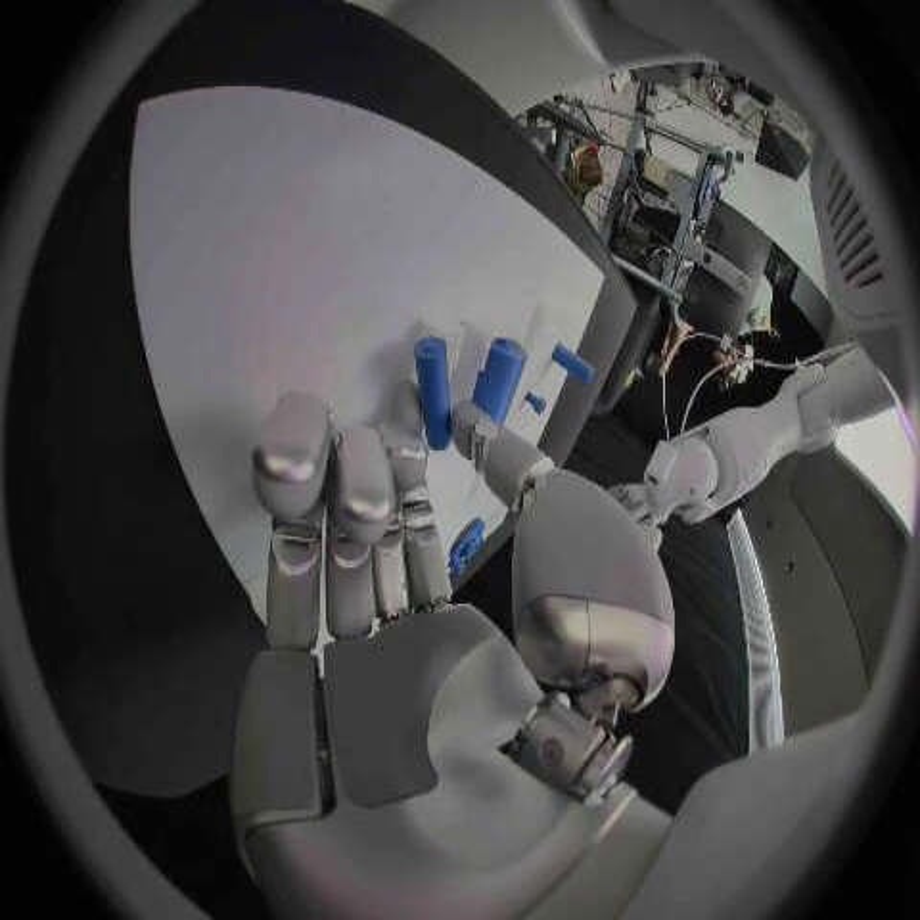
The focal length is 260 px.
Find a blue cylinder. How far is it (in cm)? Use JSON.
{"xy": [497, 384], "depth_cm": 14.9}
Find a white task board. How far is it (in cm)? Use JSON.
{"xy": [282, 240], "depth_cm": 6.1}
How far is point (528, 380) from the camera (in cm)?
23.5
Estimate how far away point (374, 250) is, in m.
0.09
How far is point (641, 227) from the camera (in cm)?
81.9
